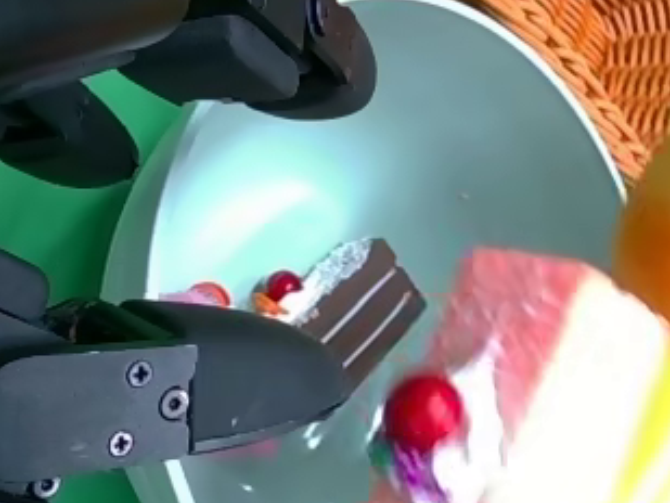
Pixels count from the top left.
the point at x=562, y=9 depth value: 45.3 cm.
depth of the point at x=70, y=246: 27.6 cm.
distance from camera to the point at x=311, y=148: 30.0 cm.
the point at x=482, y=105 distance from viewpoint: 30.4 cm.
